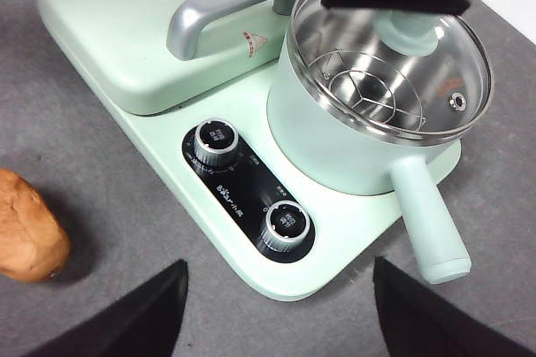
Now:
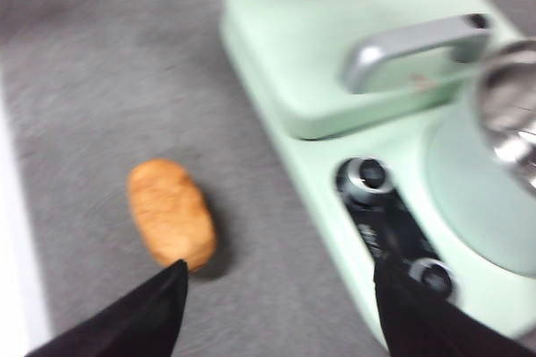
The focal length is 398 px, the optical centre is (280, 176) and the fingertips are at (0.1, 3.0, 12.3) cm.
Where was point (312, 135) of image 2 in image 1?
[153, 110]
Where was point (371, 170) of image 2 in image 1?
[219, 132]
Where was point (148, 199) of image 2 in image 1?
out of view
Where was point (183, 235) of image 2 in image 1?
[26, 242]
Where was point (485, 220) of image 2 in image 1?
[322, 155]
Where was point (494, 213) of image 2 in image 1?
[328, 146]
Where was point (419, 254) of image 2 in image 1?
[276, 200]
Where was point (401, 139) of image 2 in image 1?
[246, 97]
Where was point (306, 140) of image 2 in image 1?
[148, 116]
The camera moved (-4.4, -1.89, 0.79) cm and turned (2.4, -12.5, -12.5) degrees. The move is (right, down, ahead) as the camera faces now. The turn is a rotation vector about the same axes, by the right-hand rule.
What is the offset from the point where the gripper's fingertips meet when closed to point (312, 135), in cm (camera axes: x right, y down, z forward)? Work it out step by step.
In image 1: (153, 110)
Lens distortion: small
With the camera's turn undone = (153, 110) rotated by (-2.4, 12.5, 12.5) degrees = (258, 114)
Parallax in x = 258 - 312 = -54 px
Pixels from centre = 258 - 280 = -22 px
Depth = (focal length * move right - pixels from centre * move ahead) / parallax = (398 * (-4.4) - (-22) * 0.79) / (-54) = (-1751.2 - (-17.38)) / (-54) = -1733.82 / (-54) = 32.1 cm
Right of the camera = (x - centre x) * depth / focal length = (312 - 280) * 32.1 / 398 = 2.6 cm
Down from the camera = (y - centre y) * depth / focal length = (135 - 176) * 32.1 / 398 = -3.3 cm
From the fingertips = (right, down, depth) - fingertips = (2.6, -3.3, 32.1) - (0.1, 3.0, 12.3) = (2.5, -6.3, 19.8) cm
Would closing now pinch that exact spot? no
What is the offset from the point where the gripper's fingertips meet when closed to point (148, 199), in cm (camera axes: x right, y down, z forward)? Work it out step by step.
In image 1: out of view, so can't triangulate
Depth: about 29.8 cm
Right of the camera = (x - centre x) * depth / focal length = (148 - 280) * 29.8 / 398 = -9.9 cm
Down from the camera = (y - centre y) * depth / focal length = (199 - 176) * 29.8 / 398 = 1.7 cm
From the fingertips = (right, down, depth) - fingertips = (-9.9, 1.7, 29.8) - (0.1, 3.0, 12.3) = (-10.0, -1.3, 17.5) cm
Would closing now pinch that exact spot? no
